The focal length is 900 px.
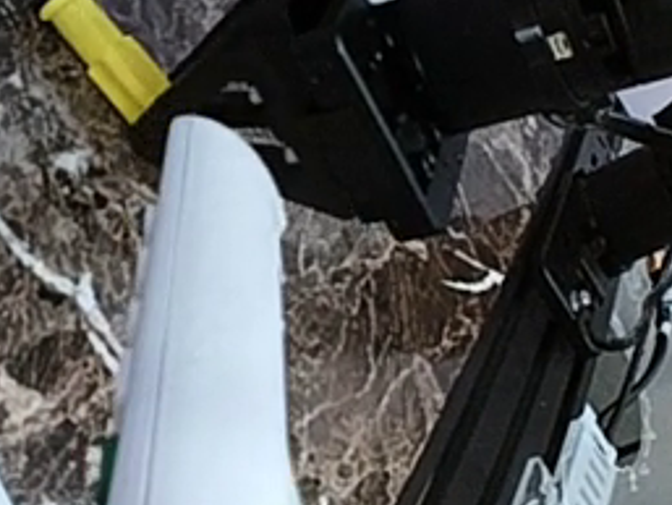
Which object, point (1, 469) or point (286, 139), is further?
point (286, 139)

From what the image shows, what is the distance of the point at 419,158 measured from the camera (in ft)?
0.741

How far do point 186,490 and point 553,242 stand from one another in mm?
432

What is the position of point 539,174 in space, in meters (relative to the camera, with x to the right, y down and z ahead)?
(0.125, -0.046, 0.537)

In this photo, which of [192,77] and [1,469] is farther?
[192,77]

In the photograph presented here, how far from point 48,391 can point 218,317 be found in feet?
0.485

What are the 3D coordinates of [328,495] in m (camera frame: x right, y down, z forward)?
(-0.001, 0.083, 0.301)

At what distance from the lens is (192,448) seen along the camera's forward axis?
87 mm

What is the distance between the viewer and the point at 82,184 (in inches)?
10.56

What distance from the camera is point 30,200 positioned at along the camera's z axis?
0.821 ft

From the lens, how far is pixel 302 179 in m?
0.249

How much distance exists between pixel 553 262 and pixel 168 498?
42.1 centimetres

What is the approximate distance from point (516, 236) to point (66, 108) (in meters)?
0.279

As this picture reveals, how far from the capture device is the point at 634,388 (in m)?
0.516

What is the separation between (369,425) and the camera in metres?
0.330

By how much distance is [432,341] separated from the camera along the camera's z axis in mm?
382

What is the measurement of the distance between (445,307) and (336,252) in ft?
0.240

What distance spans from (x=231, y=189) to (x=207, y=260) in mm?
19

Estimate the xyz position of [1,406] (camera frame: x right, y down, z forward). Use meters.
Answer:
(-0.086, 0.042, 0.220)

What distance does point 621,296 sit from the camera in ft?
1.799
